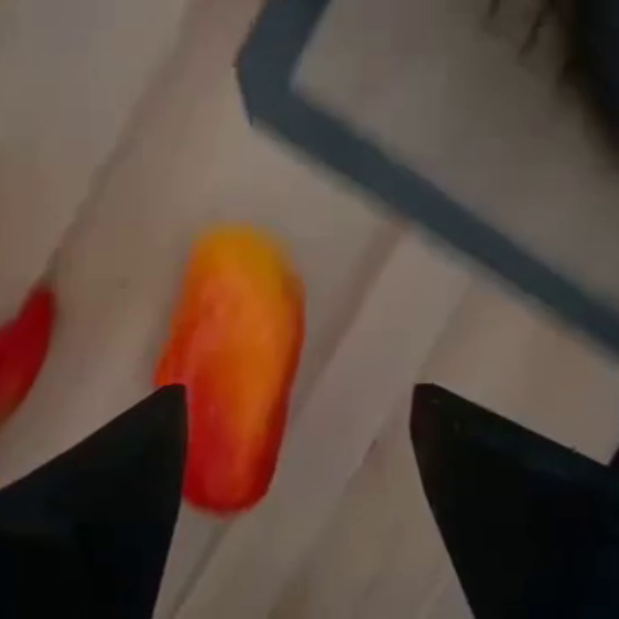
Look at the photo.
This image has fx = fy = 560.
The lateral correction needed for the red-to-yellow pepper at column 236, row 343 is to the left.
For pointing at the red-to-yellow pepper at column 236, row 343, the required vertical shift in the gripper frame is down.
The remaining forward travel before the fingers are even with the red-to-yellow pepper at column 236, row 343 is 10.3cm.
